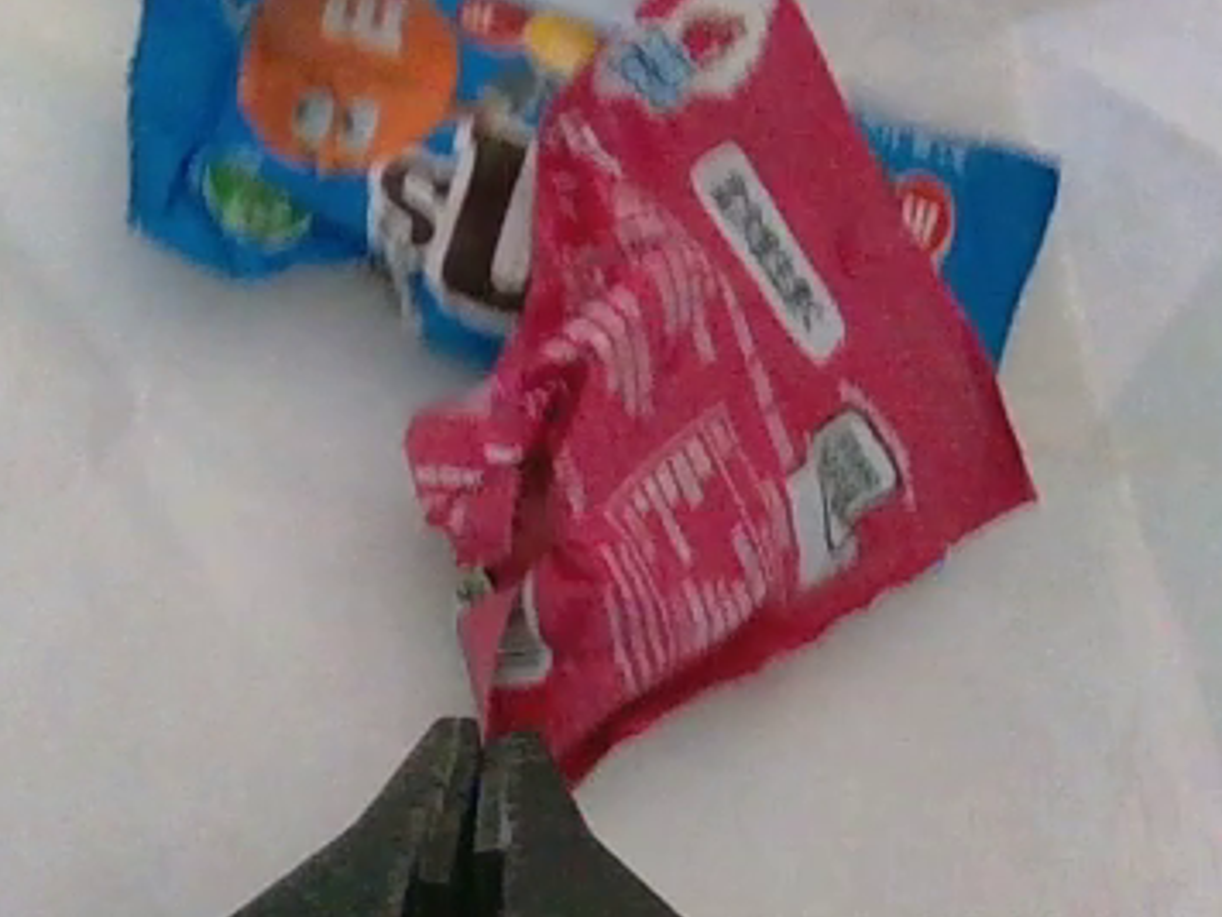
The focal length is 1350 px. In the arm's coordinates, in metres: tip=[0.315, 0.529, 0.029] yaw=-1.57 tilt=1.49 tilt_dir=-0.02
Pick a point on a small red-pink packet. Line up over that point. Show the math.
Small red-pink packet: pixel (736, 424)
Spot straight below the gripper: (482, 790)
Error right in the image ≈ 0.027 m
Error up in the image ≈ 0.043 m
Image right, in the arm's axes = (cos(yaw), sin(yaw)) = (cos(-1.57), sin(-1.57)) = (0.001, -1.000)
Image up, in the arm's axes = (-sin(yaw), cos(yaw)) = (1.000, 0.001)
Move = error right · image right + error up · image up = 0.027 · (0.001, -1.000) + 0.043 · (1.000, 0.001) = (0.043, -0.027) m
New position = tip + move = (0.315, 0.529) + (0.043, -0.027) = (0.358, 0.502) m
Length of the move = √(0.043² + (-0.027)²) = 0.051 m
Lined up to begin with (within 0.02 m)? 0.051 ≥ 0.02, so no
